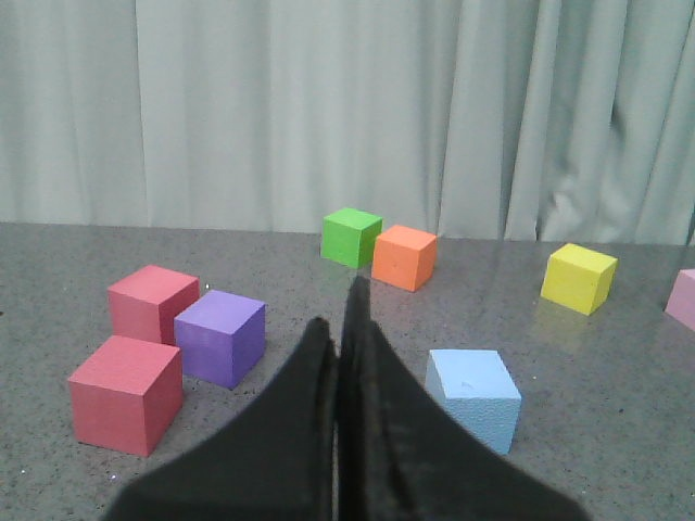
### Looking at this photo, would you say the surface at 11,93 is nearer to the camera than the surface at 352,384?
No.

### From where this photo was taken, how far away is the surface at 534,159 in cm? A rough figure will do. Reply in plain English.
Roughly 80 cm.

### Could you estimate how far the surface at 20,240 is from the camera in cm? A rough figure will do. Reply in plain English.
It's roughly 74 cm from the lens.

